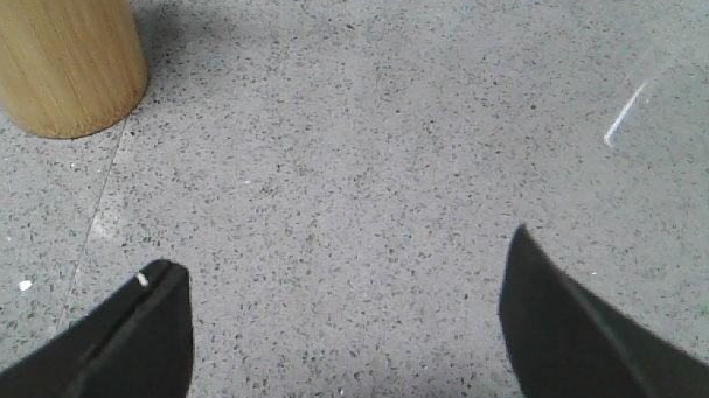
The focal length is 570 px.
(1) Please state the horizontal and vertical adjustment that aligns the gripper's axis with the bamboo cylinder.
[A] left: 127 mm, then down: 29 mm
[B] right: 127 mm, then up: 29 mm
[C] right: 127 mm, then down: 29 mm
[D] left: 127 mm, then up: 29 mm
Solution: [D] left: 127 mm, then up: 29 mm
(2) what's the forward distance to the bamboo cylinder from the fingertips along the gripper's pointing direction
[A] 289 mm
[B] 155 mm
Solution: [B] 155 mm
